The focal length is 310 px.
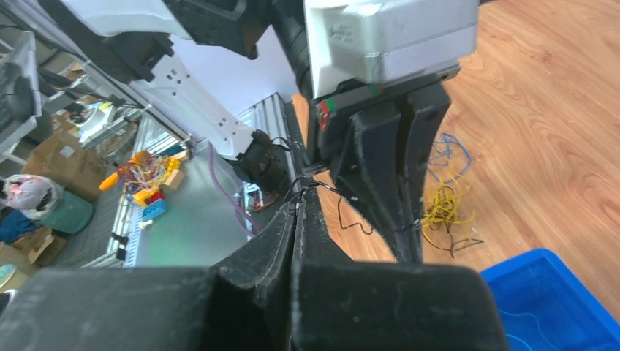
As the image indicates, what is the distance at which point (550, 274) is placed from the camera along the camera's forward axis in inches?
12.90

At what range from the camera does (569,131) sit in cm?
45.3

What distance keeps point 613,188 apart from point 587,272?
118 millimetres

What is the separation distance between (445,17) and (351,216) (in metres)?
0.48

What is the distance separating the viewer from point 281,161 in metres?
0.71

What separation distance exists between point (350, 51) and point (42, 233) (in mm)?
3448

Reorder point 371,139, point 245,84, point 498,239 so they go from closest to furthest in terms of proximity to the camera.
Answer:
point 371,139
point 498,239
point 245,84

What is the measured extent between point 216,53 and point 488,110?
0.61m

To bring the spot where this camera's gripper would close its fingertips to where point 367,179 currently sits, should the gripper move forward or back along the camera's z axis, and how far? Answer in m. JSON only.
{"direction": "forward", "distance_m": 0.023}

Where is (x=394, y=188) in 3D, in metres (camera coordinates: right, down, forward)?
(0.050, 0.008, 0.178)

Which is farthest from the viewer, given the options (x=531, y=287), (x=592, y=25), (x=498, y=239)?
(x=592, y=25)

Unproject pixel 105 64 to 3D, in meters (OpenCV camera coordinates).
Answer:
(-0.250, -0.135, 0.386)

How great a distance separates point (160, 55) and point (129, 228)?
0.61m

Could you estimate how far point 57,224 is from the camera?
2.52 metres

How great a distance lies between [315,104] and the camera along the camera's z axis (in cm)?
15.5

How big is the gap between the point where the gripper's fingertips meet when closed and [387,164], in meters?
0.06

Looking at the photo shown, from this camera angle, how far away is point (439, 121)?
6.22 inches

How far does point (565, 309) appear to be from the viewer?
34.3 centimetres

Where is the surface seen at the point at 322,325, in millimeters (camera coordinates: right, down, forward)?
(1, 14, 29)

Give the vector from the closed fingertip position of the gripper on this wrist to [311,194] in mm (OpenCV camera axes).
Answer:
(16, 22, 475)

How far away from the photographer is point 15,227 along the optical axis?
102.29 inches

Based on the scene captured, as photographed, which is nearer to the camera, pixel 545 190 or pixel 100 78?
pixel 545 190

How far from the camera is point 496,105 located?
0.53 metres

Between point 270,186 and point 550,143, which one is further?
point 270,186

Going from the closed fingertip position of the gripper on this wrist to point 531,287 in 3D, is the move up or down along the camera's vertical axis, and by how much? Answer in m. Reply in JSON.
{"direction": "down", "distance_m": 0.116}

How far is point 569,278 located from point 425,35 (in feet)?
1.08
